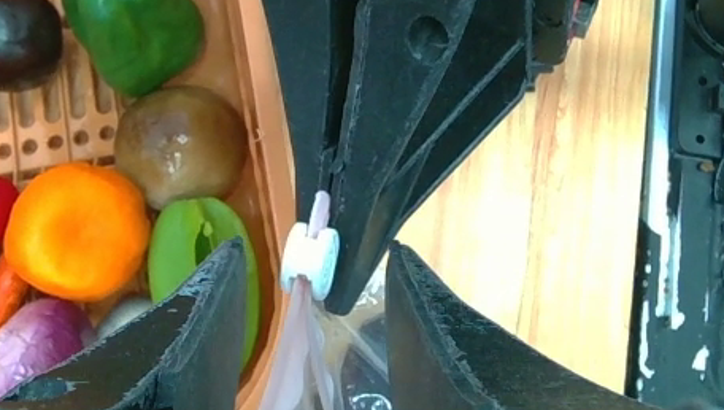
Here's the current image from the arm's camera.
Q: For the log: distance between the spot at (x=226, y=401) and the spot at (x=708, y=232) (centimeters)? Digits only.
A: 41.4
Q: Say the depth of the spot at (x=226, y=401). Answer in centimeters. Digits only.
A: 11.1
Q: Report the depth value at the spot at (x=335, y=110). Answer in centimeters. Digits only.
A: 14.2
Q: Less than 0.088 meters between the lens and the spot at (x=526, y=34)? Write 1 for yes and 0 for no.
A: 0
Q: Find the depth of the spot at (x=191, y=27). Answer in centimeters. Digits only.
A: 38.4
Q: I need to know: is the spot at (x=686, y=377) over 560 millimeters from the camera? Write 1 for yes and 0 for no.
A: 0
